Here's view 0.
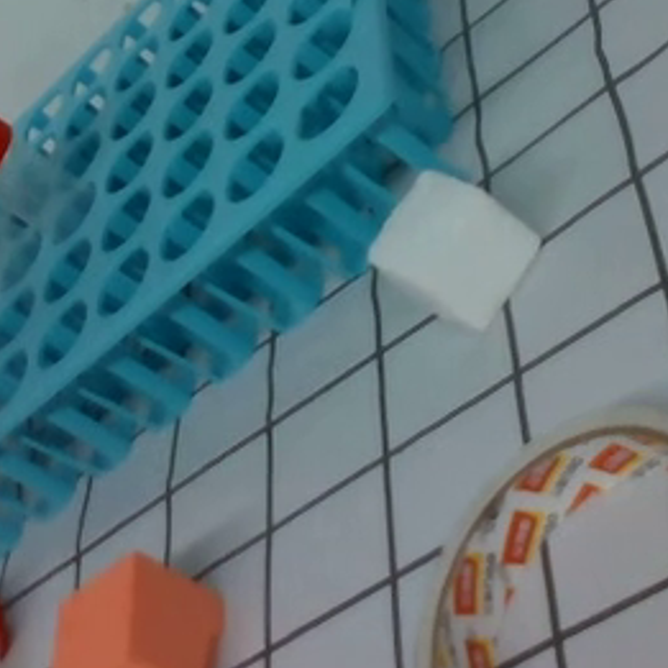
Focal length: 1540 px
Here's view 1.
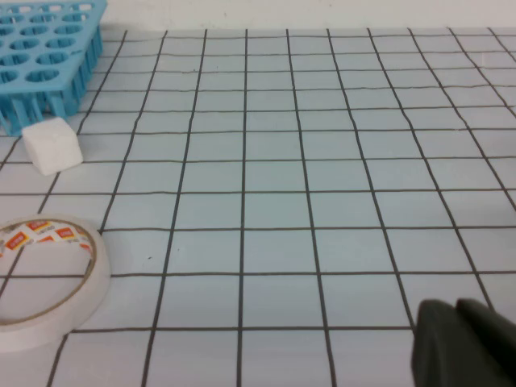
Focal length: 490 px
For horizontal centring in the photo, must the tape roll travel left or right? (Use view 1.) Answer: right
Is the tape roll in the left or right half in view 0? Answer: right
